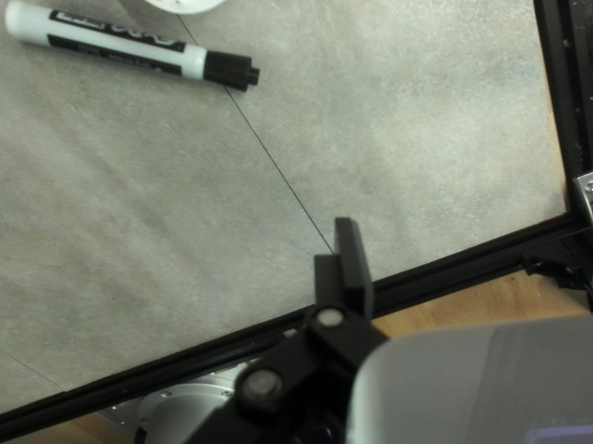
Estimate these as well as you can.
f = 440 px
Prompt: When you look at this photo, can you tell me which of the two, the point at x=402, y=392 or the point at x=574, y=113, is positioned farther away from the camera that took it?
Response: The point at x=574, y=113, it's more distant.

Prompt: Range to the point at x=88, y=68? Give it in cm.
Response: It's roughly 23.3 cm from the lens.

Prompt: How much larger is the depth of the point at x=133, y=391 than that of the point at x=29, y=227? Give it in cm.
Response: Looks like 9.6 cm.

